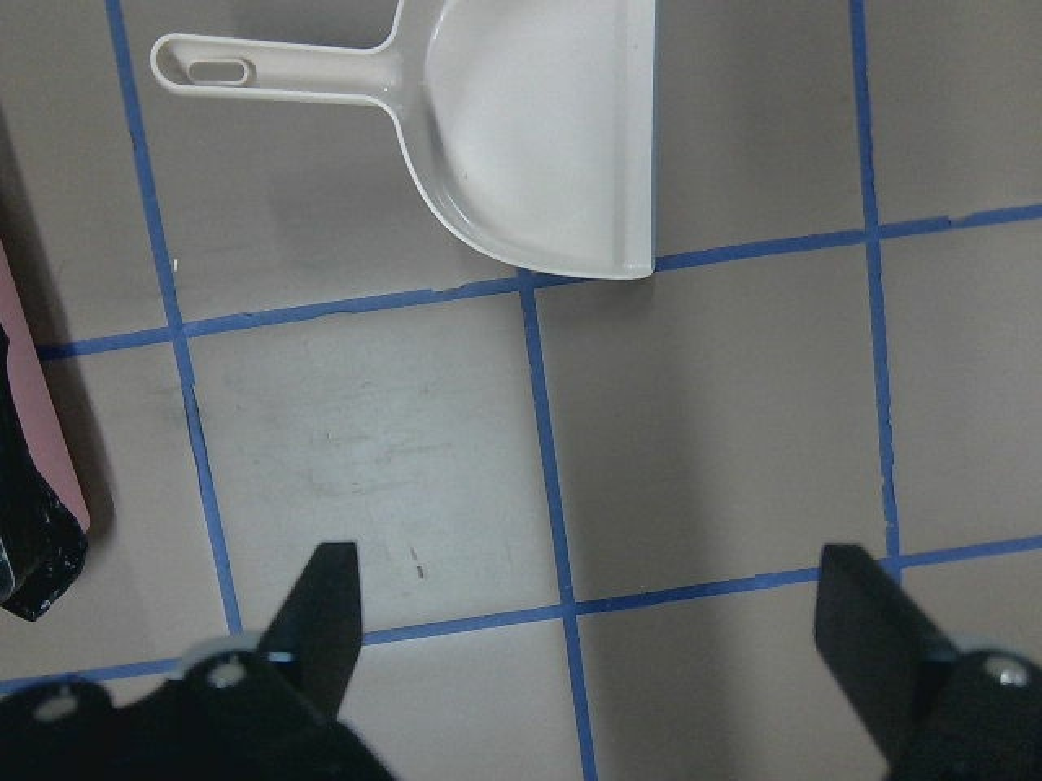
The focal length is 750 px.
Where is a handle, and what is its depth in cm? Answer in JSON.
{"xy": [204, 65], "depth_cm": 43.7}
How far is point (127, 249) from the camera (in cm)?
52.5
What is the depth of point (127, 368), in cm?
52.6
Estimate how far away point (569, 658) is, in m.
0.54
